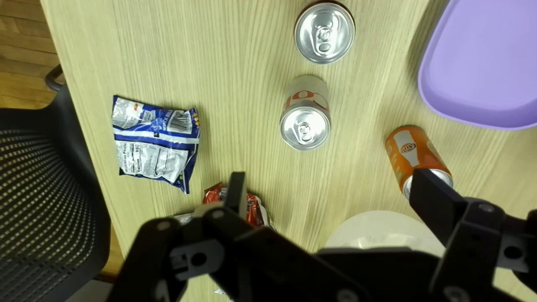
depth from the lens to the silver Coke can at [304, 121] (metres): 0.324
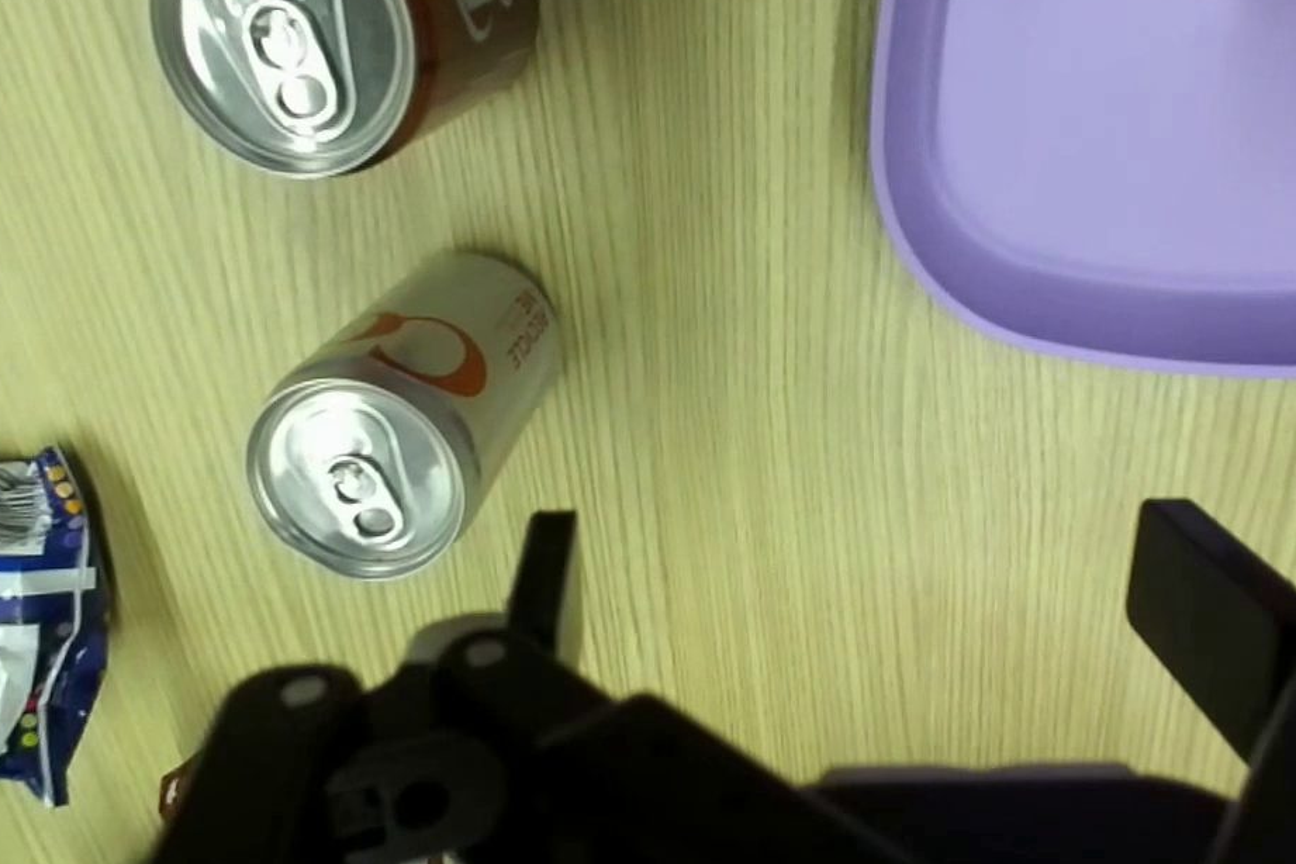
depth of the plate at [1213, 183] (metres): 0.288
